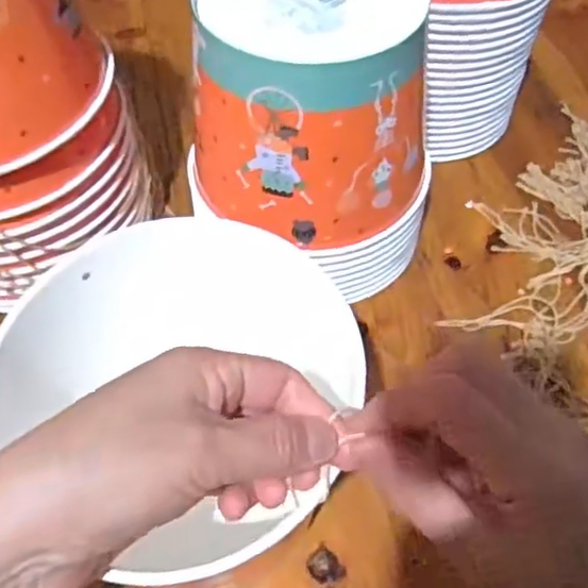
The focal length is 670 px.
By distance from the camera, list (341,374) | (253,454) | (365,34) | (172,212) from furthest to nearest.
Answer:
(172,212) → (365,34) → (341,374) → (253,454)

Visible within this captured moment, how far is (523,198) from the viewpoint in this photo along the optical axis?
523 mm

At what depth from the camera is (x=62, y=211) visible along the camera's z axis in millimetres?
418

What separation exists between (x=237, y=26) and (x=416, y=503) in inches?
9.76

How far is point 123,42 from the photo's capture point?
0.63 m

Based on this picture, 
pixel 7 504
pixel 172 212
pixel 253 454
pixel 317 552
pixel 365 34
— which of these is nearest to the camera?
pixel 7 504

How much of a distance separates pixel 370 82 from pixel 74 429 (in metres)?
0.22

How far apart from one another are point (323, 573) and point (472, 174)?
326 millimetres

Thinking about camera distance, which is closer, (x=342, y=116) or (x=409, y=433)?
(x=409, y=433)

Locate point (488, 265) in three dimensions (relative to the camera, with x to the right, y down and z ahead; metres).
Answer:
(0.144, -0.022, 0.491)

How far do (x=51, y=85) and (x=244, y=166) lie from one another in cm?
11.3

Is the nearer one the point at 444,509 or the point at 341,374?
the point at 444,509

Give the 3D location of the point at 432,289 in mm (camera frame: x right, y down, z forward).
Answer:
(99, -4, 475)

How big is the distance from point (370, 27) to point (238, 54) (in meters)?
0.07

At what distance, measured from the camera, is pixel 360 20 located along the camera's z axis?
35.0 centimetres

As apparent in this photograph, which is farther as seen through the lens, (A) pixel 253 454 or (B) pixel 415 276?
(B) pixel 415 276

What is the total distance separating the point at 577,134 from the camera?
561 mm

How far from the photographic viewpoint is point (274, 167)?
373 millimetres

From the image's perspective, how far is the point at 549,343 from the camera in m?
0.45

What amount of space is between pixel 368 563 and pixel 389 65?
0.27 m

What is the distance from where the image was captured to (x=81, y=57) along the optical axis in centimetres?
37.6

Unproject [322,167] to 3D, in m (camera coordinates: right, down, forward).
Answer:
(0.016, -0.071, 0.368)

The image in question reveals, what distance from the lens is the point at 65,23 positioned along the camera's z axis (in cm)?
35.7
